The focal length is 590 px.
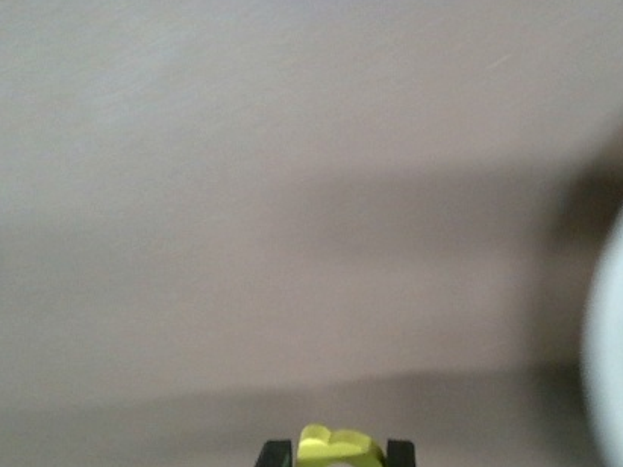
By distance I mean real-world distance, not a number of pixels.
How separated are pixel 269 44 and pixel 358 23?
0.096 ft

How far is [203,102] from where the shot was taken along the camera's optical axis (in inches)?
7.84

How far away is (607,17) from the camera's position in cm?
17.9

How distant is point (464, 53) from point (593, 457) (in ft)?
0.51

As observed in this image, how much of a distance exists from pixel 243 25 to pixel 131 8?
0.117 feet

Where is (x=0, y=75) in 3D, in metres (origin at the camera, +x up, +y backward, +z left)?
(0.051, -0.205, 0.100)

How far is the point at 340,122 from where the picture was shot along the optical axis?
195 millimetres

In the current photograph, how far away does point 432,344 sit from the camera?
0.674ft

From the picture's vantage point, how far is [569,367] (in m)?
0.20

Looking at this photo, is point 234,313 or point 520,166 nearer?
point 520,166

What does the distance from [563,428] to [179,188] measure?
16.3 cm

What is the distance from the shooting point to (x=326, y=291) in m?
0.21

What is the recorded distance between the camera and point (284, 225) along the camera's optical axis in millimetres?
204

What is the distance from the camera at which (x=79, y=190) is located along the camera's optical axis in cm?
20.9

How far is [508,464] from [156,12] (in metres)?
0.20

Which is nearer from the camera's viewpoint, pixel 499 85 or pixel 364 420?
pixel 499 85

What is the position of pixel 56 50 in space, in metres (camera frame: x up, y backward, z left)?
(0.058, -0.202, 0.081)

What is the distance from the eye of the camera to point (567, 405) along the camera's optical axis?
0.20 meters

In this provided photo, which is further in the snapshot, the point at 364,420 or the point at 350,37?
the point at 364,420

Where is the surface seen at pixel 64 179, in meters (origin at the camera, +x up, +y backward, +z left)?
(0.018, -0.209, 0.083)

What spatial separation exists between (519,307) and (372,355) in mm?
55
